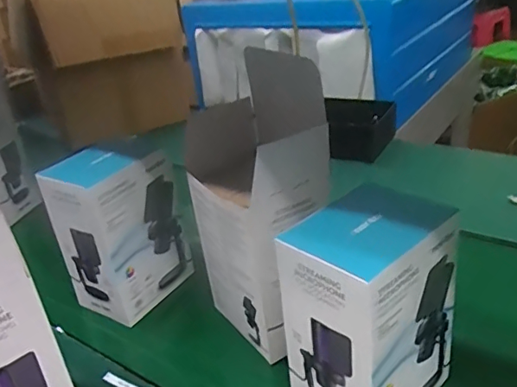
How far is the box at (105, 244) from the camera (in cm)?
78.0
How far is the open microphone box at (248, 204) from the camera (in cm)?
65.5
